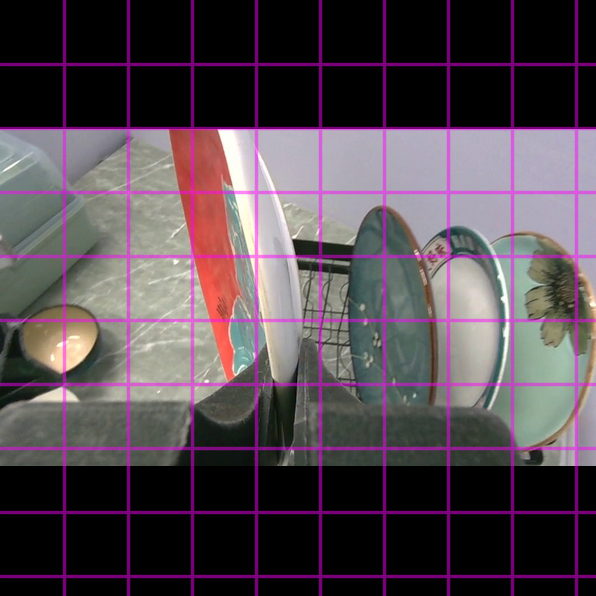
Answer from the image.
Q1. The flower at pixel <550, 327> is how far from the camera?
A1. 27.4cm.

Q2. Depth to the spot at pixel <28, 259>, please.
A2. 54.8cm.

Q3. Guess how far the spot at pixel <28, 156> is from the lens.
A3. 50.5cm.

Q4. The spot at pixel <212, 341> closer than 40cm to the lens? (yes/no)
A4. No.

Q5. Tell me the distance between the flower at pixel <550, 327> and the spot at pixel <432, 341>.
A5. 15.0cm.

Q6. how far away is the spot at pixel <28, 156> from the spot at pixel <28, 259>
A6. 15.7cm.

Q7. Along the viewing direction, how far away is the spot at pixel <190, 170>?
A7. 22.0cm.

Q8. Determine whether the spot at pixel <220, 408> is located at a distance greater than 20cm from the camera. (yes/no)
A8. No.

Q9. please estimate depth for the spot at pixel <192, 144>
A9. 19.9cm.

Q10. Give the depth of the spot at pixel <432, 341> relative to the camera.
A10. 19.8cm.

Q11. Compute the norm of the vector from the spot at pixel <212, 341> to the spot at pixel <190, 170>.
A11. 42.4cm.

